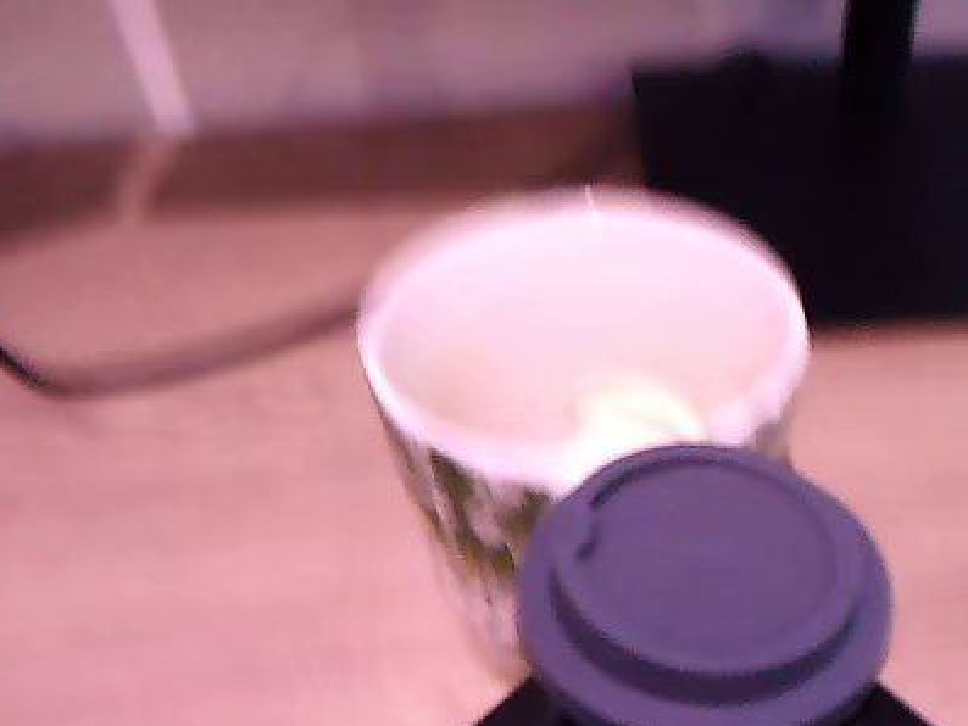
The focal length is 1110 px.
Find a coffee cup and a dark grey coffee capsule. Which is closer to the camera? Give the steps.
Coffee cup: at (583, 381), depth ~ 25.9 cm
Dark grey coffee capsule: at (708, 598), depth ~ 10.1 cm
Compare the depths: 10.1 < 25.9
Closer to the camera: dark grey coffee capsule
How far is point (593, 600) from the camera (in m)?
0.098
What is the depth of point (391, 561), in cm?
26.3
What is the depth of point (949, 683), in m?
0.235
